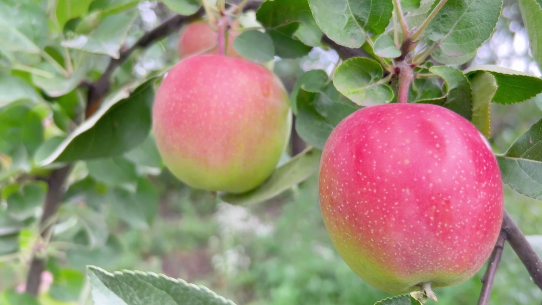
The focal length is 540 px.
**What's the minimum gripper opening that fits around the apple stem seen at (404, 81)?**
Around 5 millimeters across.

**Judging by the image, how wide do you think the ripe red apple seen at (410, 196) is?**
About 75 millimeters across.

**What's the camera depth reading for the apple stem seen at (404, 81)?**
Close to 221 millimeters.

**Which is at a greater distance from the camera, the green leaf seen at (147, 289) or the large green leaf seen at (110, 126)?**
The large green leaf lies farther out.

